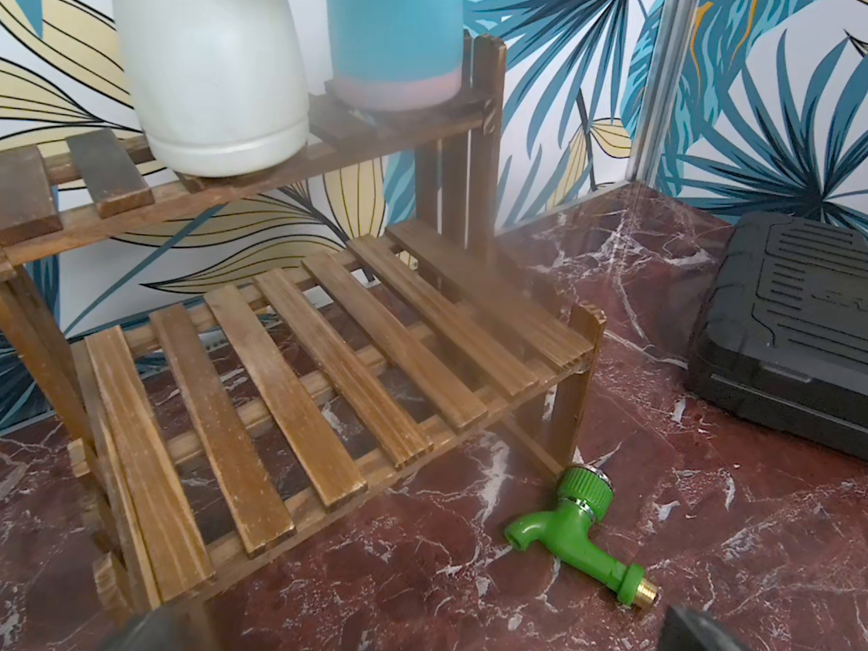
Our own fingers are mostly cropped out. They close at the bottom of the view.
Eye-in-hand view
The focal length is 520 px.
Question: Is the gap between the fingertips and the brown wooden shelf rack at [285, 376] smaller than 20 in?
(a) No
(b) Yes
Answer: (b)

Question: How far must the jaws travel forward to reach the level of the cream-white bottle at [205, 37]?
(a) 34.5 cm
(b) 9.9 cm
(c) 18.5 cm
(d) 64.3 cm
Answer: (c)

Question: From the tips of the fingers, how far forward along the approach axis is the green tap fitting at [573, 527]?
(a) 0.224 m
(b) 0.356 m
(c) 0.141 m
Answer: (a)

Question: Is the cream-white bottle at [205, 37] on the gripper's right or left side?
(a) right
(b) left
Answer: (b)

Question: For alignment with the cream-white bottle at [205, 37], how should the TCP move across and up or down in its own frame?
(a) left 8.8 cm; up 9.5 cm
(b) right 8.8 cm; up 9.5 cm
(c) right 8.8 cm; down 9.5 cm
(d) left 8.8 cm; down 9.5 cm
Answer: (a)

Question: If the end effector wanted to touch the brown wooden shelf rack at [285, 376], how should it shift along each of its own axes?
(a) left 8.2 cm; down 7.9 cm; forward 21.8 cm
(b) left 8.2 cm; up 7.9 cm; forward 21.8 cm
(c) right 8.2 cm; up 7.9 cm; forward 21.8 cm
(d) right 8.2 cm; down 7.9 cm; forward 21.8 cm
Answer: (a)

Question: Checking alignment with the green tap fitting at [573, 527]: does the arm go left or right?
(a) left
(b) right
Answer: (b)

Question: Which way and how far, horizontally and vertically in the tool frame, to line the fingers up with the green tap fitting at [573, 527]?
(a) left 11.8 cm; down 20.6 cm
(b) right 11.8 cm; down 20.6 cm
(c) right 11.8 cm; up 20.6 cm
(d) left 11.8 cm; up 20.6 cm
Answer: (b)

